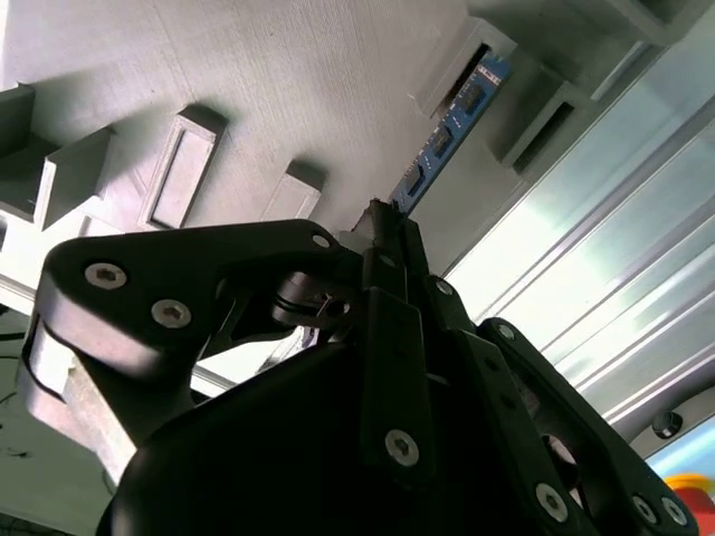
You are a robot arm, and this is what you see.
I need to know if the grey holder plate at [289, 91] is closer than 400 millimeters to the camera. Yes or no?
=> Yes.
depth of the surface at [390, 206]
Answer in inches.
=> Maybe 6.4 inches.
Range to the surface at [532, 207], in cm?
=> 20.4 centimeters, roughly.
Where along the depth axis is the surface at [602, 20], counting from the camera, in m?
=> The camera is 0.149 meters from the surface at [602, 20].
